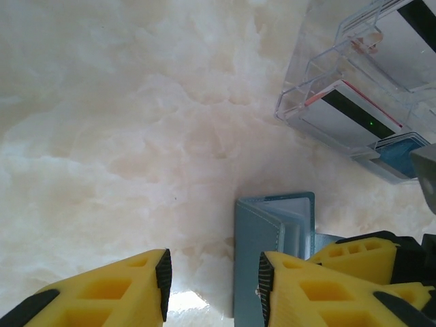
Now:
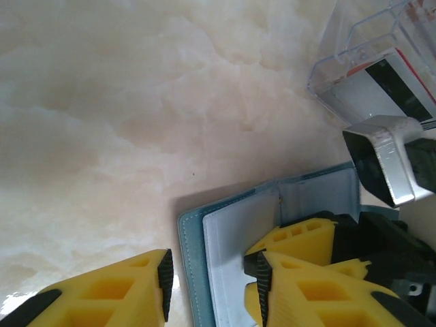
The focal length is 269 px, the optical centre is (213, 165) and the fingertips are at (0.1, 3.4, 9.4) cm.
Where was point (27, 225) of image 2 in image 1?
[41, 247]
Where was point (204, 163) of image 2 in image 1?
[185, 189]
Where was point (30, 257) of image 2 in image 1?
[44, 272]
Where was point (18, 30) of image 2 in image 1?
[30, 103]
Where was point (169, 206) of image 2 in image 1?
[155, 226]
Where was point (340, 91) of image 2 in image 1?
[307, 116]
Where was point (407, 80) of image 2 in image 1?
[360, 104]
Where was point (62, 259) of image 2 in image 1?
[69, 273]
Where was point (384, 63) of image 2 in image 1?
[336, 92]
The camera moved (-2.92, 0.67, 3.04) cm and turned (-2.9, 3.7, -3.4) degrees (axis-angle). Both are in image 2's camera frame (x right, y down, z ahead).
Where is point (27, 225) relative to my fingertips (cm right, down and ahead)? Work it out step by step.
Same point in image 1: (41, 247)
Lens distortion: small, but the shift is too small to rely on once the turn is undone
Depth: about 12.2 cm
Right of the camera: about -8.6 cm
Down from the camera: about 2.8 cm
Offset = (right, down, depth) - fingertips = (-8.6, 2.8, 12.2) - (0.1, 3.4, 9.4) = (-8.7, -0.6, 2.8) cm
Would closing now pinch that exact spot? no
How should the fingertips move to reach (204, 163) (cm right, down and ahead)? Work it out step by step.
Same point in image 1: (185, 189)
Lens distortion: small
With the camera's turn undone = (185, 189) rotated by (2.9, -3.7, 3.4) degrees = (166, 173)
Parallax in x = 166 - 204 = -38 px
Pixels from centre = 166 - 213 = -47 px
Depth = (focal length * move right - pixels from centre * move ahead) / parallax = (269 * (-2.92) - (-47) * 3.04) / (-38) = (-785.48 - (-142.88)) / (-38) = -642.6 / (-38) = 16.9 cm
Right of the camera = (x - centre x) * depth / focal length = (204 - 213) * 16.9 / 269 = -0.6 cm
Down from the camera = (y - centre y) * depth / focal length = (163 - 165) * 16.9 / 269 = -0.1 cm
Offset = (right, down, depth) - fingertips = (-0.6, -0.1, 16.9) - (0.1, 3.4, 9.4) = (-0.7, -3.5, 7.5) cm
Would closing now pinch that exact spot? no
